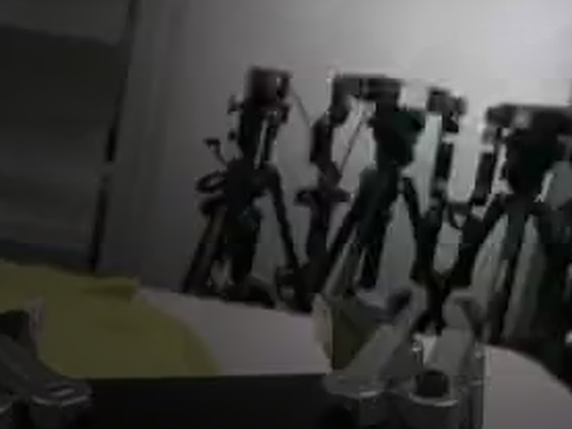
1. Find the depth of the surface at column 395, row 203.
1.40 m
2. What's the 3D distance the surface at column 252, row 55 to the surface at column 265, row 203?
0.40 m
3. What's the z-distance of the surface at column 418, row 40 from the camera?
1.75 m
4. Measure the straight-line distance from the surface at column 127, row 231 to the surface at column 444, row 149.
0.71 m
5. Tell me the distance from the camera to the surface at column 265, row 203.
1.54 m
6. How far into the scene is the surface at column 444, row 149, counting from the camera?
1.47 m
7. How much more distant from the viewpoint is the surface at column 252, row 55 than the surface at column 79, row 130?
0.23 m
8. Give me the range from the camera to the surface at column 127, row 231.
1.56 m
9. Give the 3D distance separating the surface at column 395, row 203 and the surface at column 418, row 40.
0.56 m
